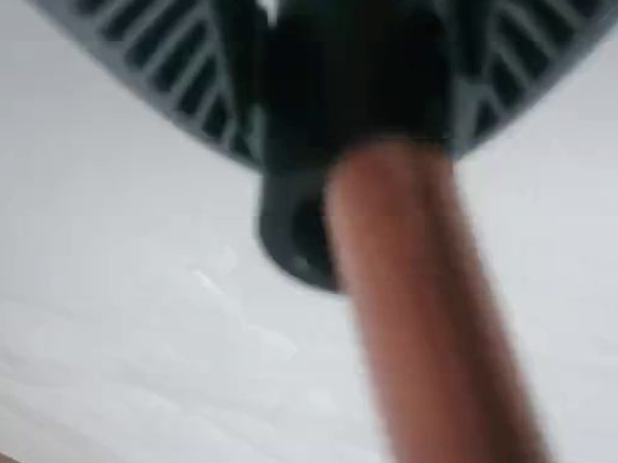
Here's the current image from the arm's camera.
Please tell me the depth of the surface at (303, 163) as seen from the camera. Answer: Somewhere near 9.0 cm.
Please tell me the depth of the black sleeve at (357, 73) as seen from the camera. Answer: Somewhere near 8.6 cm.
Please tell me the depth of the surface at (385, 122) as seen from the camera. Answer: Somewhere near 8.6 cm.
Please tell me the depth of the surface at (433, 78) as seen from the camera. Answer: Somewhere near 9.0 cm.
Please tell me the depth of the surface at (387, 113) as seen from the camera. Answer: Somewhere near 8.6 cm.
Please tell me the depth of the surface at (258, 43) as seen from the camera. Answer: Somewhere near 9.2 cm.
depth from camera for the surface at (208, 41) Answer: Its depth is about 8.0 cm.
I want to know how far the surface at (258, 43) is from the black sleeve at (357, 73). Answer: About 1.8 cm.
